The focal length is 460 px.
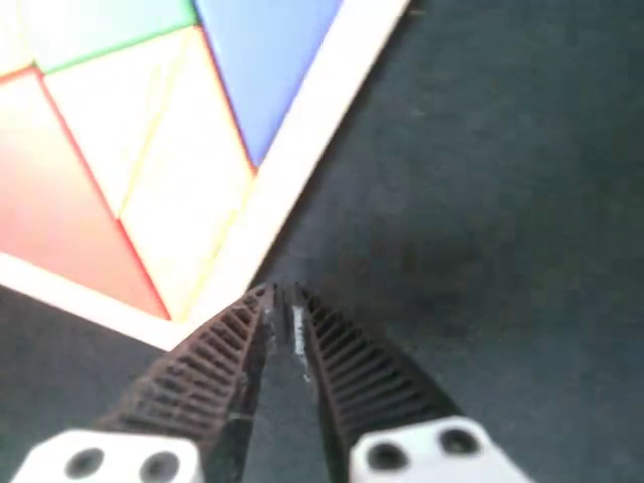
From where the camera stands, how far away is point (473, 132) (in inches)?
4.53

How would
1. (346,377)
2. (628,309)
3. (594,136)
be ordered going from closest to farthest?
(346,377) < (594,136) < (628,309)

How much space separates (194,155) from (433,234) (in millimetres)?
68

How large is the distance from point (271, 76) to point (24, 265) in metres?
0.090

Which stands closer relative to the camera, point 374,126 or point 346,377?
point 346,377

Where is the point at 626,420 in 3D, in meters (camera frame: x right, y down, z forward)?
(0.105, 0.062, 0.154)

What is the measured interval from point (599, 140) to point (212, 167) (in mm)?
99

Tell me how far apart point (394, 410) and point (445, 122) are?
69 millimetres

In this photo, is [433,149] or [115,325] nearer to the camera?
[433,149]

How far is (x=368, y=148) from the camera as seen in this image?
118 millimetres

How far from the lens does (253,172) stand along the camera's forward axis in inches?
4.73

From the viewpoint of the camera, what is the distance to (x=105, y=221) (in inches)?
4.97

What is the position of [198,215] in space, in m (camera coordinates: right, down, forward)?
(-0.032, -0.005, 0.125)

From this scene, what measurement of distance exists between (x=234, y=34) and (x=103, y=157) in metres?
0.047

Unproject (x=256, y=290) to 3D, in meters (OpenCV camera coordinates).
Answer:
(-0.016, 0.015, 0.125)

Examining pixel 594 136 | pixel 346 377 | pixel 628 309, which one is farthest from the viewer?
pixel 628 309

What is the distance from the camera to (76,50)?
0.108 meters

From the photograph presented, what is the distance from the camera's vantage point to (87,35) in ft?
0.349

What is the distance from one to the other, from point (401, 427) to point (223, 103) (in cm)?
8.3

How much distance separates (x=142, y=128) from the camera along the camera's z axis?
0.115 m

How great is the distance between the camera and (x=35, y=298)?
138 millimetres

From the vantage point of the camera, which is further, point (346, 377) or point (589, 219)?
point (589, 219)

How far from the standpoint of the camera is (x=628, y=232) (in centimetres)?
12.6
